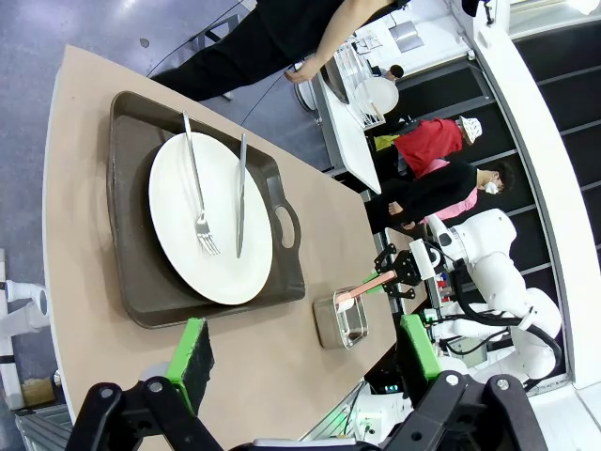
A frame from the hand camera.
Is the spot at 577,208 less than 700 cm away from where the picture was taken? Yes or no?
yes
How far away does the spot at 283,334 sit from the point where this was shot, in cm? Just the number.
57
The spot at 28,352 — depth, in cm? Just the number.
76
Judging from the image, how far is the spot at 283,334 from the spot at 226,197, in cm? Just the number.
25
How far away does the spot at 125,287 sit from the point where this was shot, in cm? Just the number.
33
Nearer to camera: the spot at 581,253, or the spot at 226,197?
spot at 226,197
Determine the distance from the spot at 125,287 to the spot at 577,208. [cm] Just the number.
453
